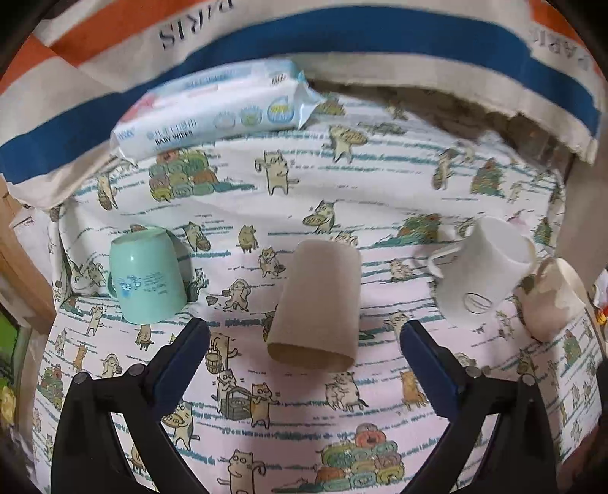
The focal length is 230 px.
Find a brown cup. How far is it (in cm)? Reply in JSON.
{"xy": [317, 304], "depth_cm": 16.9}
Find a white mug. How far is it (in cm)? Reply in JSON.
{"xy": [481, 274], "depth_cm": 17.3}
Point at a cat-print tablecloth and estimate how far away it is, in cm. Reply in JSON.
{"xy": [304, 418], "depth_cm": 16.3}
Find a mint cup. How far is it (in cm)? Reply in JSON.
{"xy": [146, 276], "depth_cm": 20.0}
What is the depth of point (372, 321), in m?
0.230
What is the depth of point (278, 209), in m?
0.255
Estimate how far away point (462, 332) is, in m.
0.213
